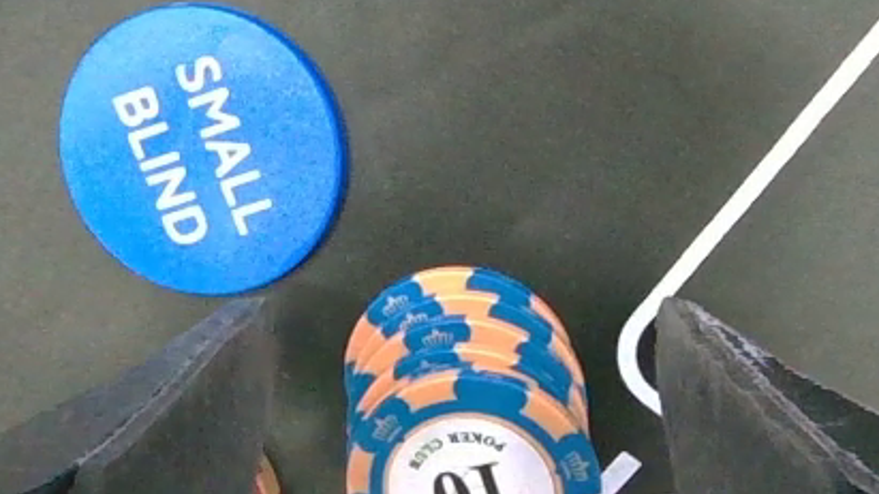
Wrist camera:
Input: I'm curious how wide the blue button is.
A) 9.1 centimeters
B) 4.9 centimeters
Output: B)
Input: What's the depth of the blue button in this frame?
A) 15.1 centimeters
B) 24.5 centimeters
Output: A)
